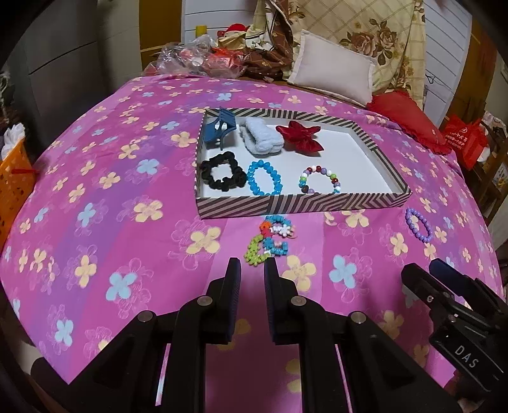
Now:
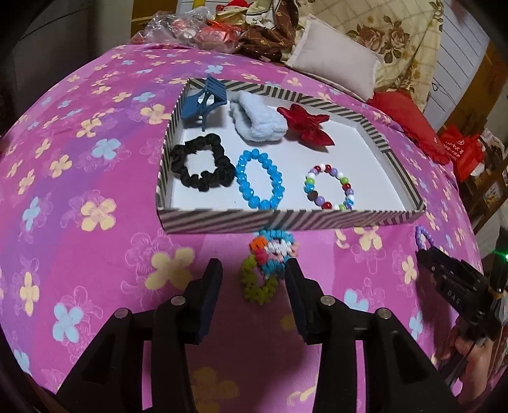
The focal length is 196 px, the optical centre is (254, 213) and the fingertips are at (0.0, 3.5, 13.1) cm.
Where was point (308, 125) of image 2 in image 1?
[301, 137]
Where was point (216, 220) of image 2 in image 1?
[233, 205]
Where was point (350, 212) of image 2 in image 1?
[330, 195]
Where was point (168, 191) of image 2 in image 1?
[201, 191]
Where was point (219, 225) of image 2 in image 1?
[236, 209]
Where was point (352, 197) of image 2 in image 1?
[338, 188]
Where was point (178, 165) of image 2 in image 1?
[206, 174]
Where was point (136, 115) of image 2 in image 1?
[168, 141]
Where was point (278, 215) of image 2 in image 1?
[274, 199]
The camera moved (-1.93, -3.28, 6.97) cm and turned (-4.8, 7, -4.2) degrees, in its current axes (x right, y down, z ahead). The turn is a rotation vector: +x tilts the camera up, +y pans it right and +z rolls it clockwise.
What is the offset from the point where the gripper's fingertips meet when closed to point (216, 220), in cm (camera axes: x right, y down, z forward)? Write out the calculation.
Match in image 1: (233, 205)
Lens distortion: small
Corrected for the turn = (233, 205) rotated by (4.8, -7, 4.2) degrees = (209, 186)
Disparity in y = 186 - 220 = -34 px
Pixels from centre = 186 - 213 = -27 px
Depth = (focal length · move down - pixels from centre · move ahead) / disparity = (196 · (-3.28) - (-27) · 6.97) / (-34) = (-642.88 - (-188.19)) / (-34) = -454.69 / (-34) = 13.4 cm
Right of the camera = (x - centre x) · depth / focal length = (216 - 254) · 13.4 / 196 = -2.6 cm
Down from the camera = (y - centre y) · depth / focal length = (220 - 213) · 13.4 / 196 = 0.5 cm
Offset = (right, down, depth) - fingertips = (-2.6, 0.5, 13.4) - (0.0, 3.5, 13.1) = (-2.6, -3.0, 0.3) cm
Between the fingers? no
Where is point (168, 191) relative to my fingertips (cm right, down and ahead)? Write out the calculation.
Match in image 1: (201, 191)
Lens distortion: small
Corrected for the turn = (201, 191) rotated by (4.8, -7, 4.2) degrees = (176, 168)
Disparity in y = 168 - 191 = -23 px
Pixels from centre = 168 - 213 = -45 px
Depth = (focal length · move down - pixels from centre · move ahead) / disparity = (196 · (-3.28) - (-45) · 6.97) / (-23) = (-642.88 - (-313.65)) / (-23) = -329.23 / (-23) = 14.3 cm
Right of the camera ≈ -6.8 cm
Down from the camera ≈ -1.7 cm
Offset = (right, down, depth) - fingertips = (-6.8, -1.7, 14.3) - (0.0, 3.5, 13.1) = (-6.8, -5.2, 1.2) cm
Between the fingers? no
